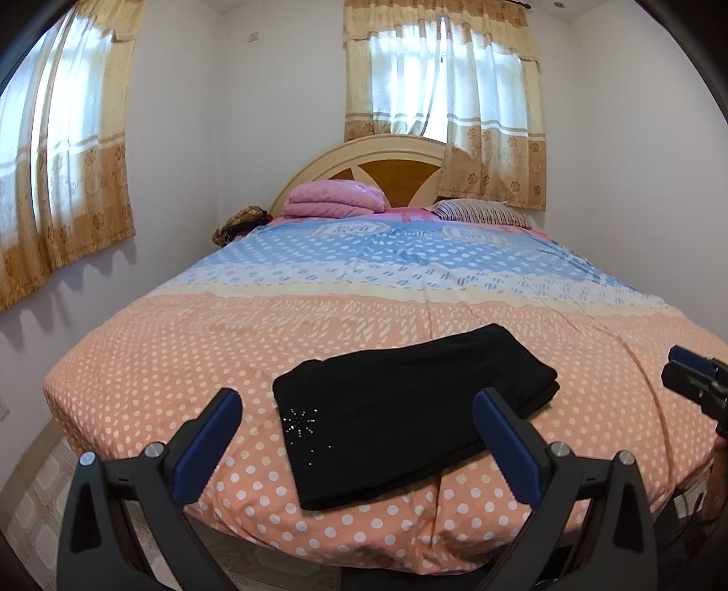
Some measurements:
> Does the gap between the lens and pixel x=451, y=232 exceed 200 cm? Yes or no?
No
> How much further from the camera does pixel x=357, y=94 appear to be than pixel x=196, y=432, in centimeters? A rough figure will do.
Pixel x=357, y=94 sits 146 cm further back.
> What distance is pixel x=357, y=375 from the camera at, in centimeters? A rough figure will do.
29 cm.
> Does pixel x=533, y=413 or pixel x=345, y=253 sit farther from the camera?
Pixel x=345, y=253, it's more distant.
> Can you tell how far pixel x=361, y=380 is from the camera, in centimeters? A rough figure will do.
Around 28 cm.
